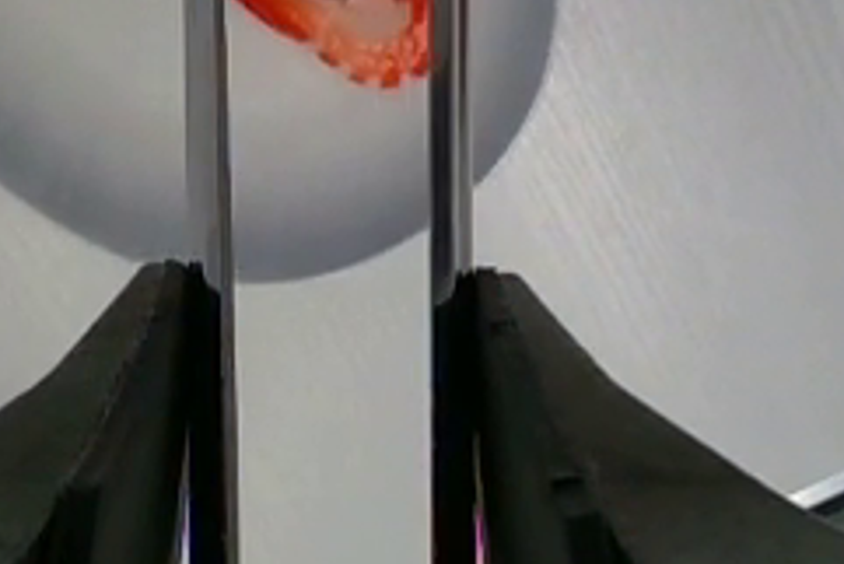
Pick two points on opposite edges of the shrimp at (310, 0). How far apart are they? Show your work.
Actual size ≈ 5.5 cm
Endpoints: (236, 0), (429, 0)
Size in the image = 429 − 236 = 193 px
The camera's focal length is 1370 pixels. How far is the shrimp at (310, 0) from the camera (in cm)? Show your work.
Depth = focal length × actual size / size in the image = 1370 × 5.5 / 193 = 39.0 cm
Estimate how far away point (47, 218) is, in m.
0.412
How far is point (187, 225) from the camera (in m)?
0.389
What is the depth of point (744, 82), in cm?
41.4
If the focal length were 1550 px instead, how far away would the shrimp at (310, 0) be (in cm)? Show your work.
Depth = focal length × actual size / size in the image = 1550 × 5.5 / 193 = 44.2 cm
